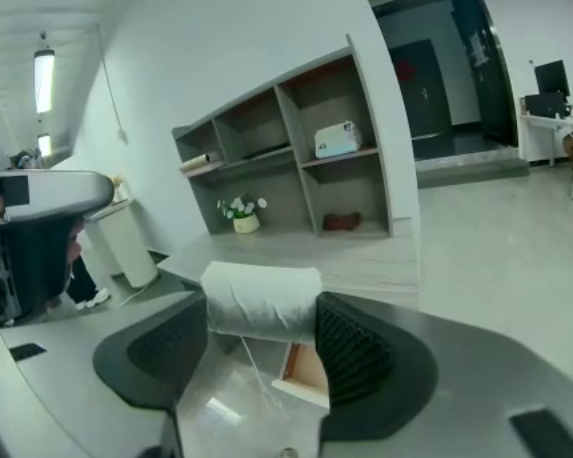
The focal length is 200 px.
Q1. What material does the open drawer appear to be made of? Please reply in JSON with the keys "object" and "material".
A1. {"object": "open drawer", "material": "wood"}

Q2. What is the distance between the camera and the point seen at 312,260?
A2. The camera is 612mm from the point seen at 312,260.

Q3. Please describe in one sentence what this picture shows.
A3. A gripper with two dark, textured fingers holds a white, soft-looking item in front of a desk with grey shelving, in a white-walled room with a doorway on the right.

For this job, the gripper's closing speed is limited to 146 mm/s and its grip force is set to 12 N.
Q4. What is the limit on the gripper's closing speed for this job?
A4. 146 mm/s

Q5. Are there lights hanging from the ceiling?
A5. Yes, there are lights hanging from the ceiling.

